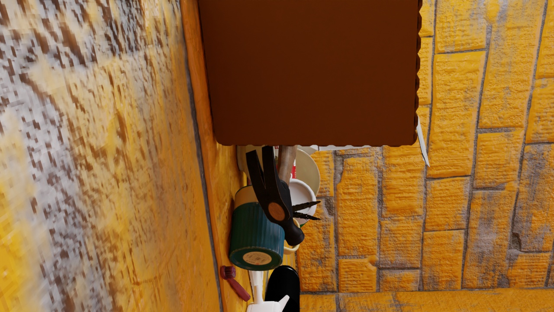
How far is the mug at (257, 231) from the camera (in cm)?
60.5
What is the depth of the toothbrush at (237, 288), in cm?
59.1
